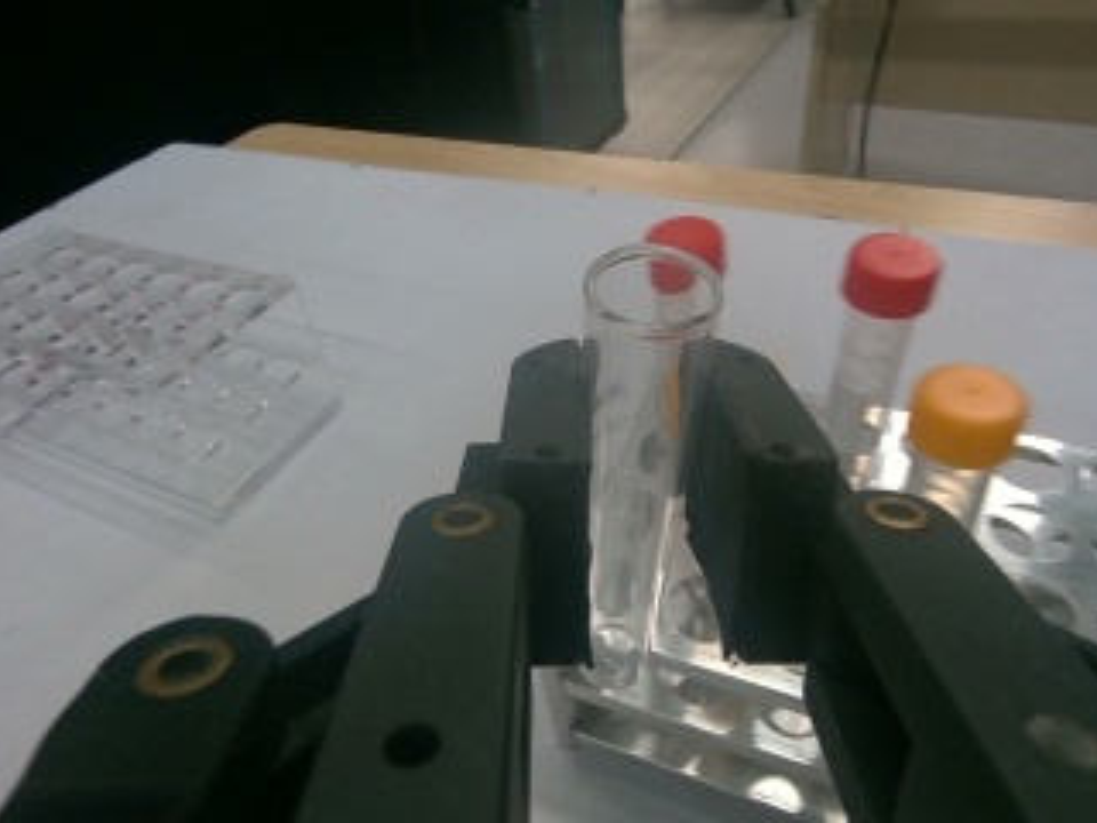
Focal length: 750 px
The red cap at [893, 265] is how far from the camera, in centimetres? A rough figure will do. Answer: Maybe 17 centimetres.
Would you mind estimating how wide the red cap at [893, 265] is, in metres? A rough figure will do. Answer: About 0.02 metres across.
